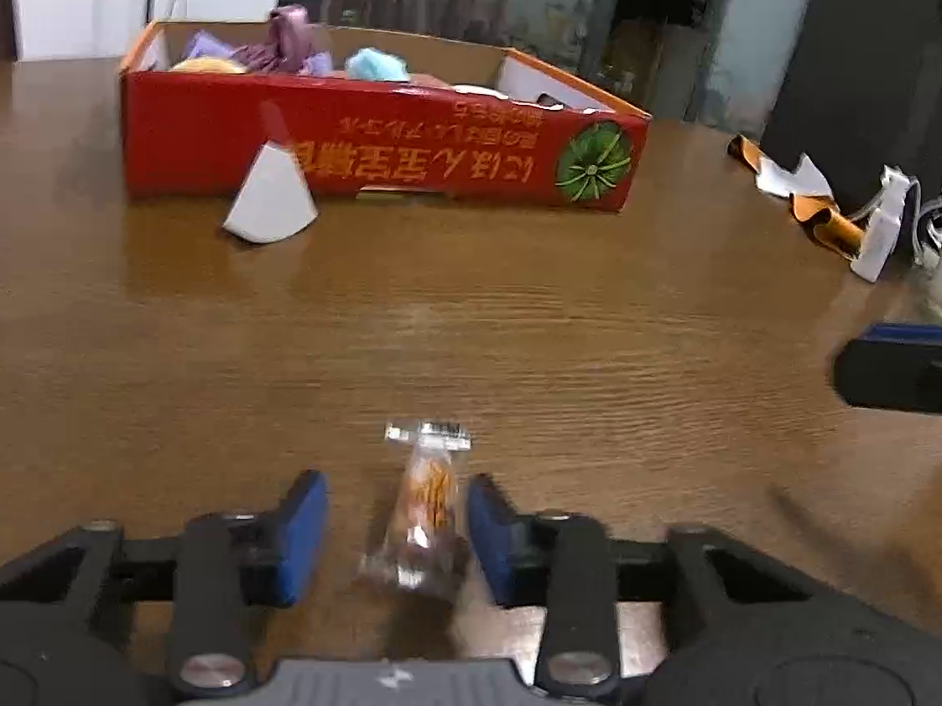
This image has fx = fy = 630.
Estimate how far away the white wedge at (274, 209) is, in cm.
29.4
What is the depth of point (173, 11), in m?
1.63
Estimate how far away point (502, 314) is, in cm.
27.3
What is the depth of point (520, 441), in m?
0.21
